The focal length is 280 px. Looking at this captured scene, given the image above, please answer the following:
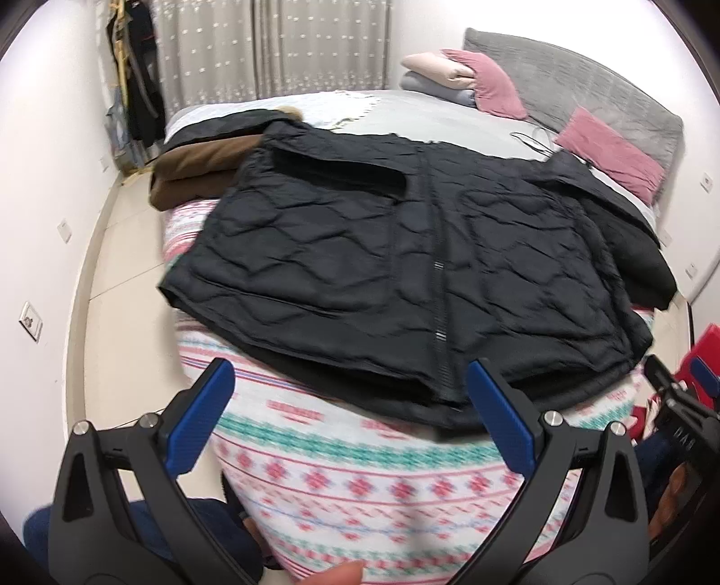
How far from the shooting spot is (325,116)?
40.89 inches

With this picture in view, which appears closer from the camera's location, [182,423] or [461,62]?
[182,423]

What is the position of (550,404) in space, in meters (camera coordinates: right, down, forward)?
(0.173, 0.099, 0.181)

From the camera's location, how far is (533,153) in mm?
881

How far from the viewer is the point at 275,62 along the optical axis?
1.652m

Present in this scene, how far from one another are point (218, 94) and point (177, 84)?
0.371 meters

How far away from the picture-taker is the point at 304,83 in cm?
191.9

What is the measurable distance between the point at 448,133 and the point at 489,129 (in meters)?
0.296

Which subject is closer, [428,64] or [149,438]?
[149,438]

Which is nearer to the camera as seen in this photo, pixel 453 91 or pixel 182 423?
pixel 182 423

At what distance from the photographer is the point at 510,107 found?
52.18 inches

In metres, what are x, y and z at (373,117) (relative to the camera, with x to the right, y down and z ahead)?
(0.097, -0.747, 1.037)

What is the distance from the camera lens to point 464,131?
96.5cm

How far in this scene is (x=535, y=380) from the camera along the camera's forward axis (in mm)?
189

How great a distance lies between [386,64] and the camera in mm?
2098

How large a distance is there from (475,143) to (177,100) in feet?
6.842

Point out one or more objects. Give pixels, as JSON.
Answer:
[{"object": "folded brown garment", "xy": [198, 171]}, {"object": "black quilted jacket", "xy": [405, 270]}]

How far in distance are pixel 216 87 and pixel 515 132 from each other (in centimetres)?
210.0
